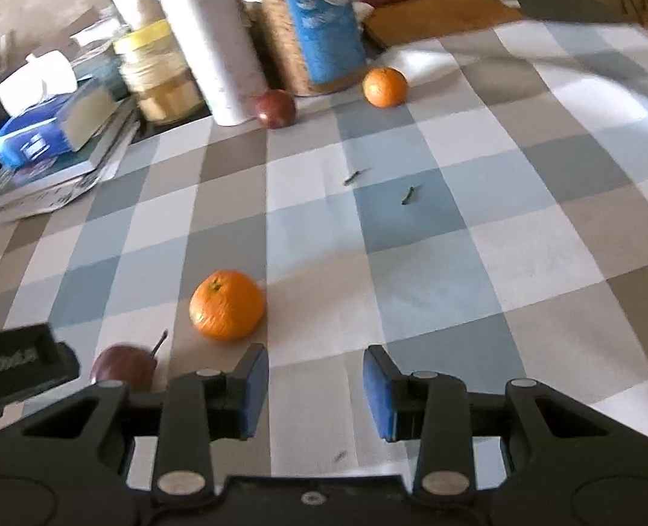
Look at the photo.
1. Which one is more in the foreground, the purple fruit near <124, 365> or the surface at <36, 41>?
the purple fruit near <124, 365>
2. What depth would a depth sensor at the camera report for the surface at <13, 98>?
47.3 centimeters
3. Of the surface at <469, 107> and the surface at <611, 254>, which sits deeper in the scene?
the surface at <469, 107>
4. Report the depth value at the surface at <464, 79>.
37.1 centimeters
